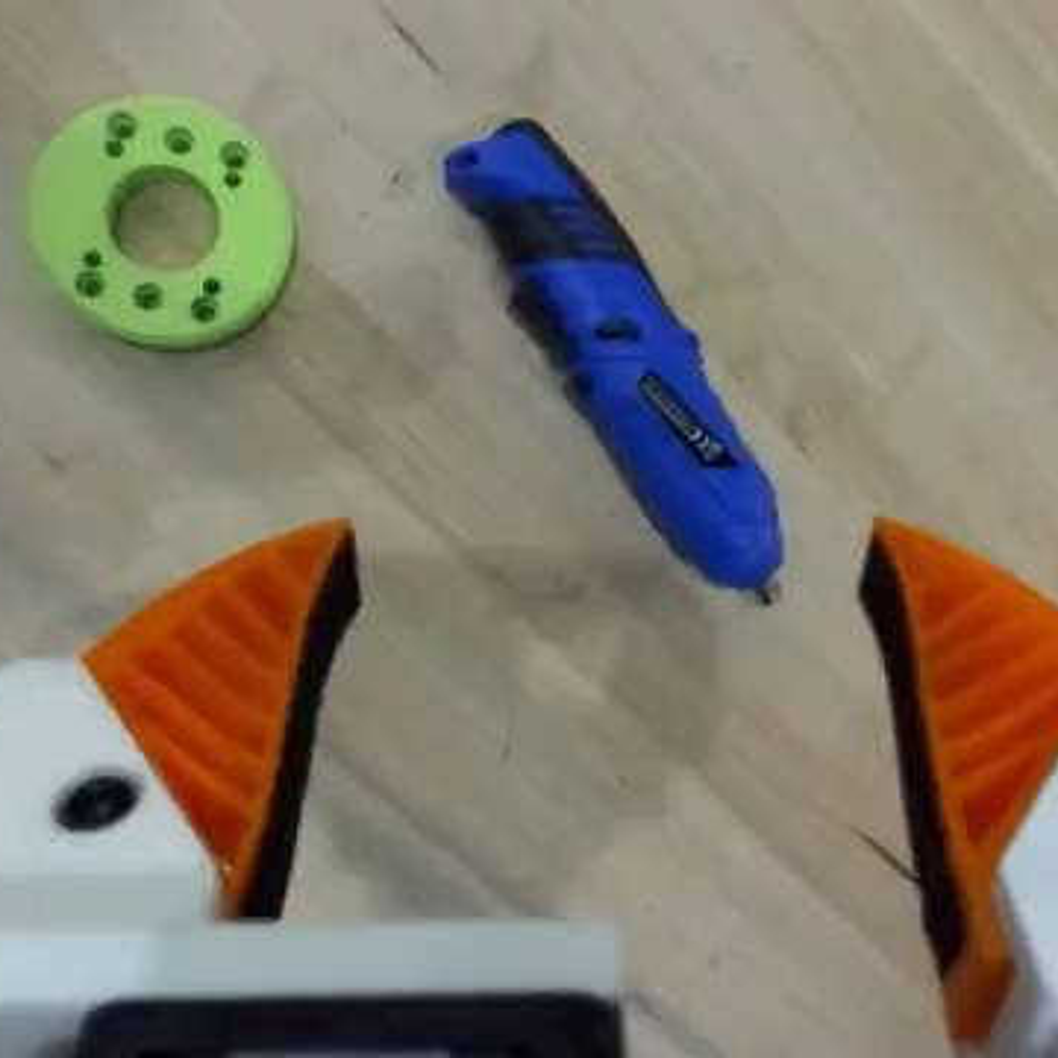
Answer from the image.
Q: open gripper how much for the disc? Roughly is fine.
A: 9 cm, roughly.
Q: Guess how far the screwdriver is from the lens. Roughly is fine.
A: About 40 cm from the camera.
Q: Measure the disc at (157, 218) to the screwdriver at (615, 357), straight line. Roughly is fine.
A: It's about 18 cm.
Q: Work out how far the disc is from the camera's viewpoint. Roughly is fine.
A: 39 cm.
